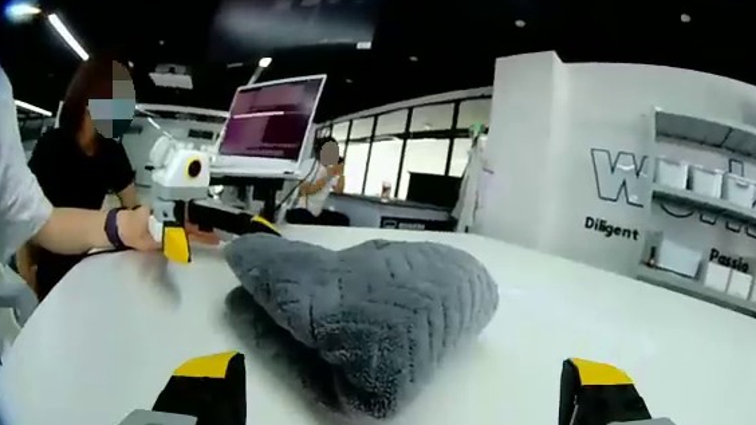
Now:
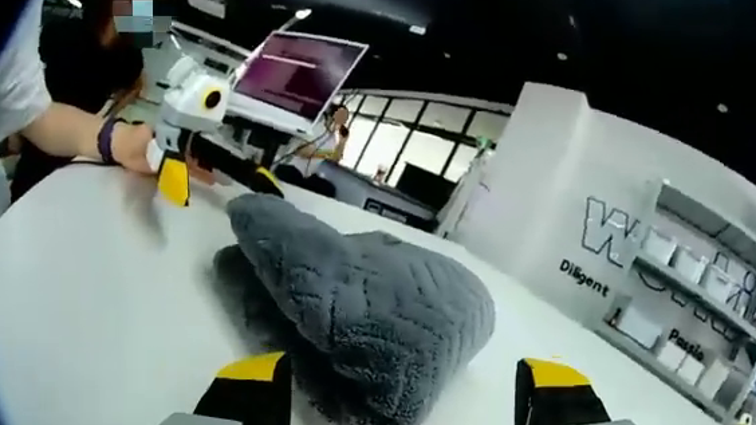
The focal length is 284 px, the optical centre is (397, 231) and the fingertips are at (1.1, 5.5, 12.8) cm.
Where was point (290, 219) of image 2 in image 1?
[274, 247]
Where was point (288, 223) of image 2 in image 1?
[272, 250]
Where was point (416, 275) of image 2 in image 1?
[390, 264]
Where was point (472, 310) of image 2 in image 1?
[458, 283]
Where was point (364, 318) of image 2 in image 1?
[337, 309]
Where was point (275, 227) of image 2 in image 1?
[261, 257]
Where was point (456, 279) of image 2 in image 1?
[437, 259]
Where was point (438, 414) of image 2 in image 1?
[441, 388]
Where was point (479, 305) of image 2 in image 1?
[467, 278]
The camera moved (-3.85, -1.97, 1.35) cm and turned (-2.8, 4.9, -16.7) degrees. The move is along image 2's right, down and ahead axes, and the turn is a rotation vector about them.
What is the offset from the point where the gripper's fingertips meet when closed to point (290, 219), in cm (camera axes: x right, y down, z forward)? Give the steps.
Match in image 1: (274, 247)
Lens distortion: too large to triangulate
Depth ≈ 18.0 cm
Right of the camera ≈ -7.1 cm
Down from the camera ≈ -0.8 cm
From the fingertips = (right, down, depth) - fingertips = (-7.1, -0.8, 18.0) - (1.1, 5.5, 12.8) = (-8.2, -6.3, 5.2) cm
Is that point where the fingertips would close? no
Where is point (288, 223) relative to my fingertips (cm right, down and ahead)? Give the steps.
Match in image 1: (272, 250)
Lens distortion: too large to triangulate
Depth ≈ 17.3 cm
Right of the camera ≈ -7.0 cm
Down from the camera ≈ -0.5 cm
From the fingertips = (right, down, depth) - fingertips = (-7.0, -0.5, 17.3) - (1.1, 5.5, 12.8) = (-8.1, -6.0, 4.5) cm
Is that point where the fingertips would close? no
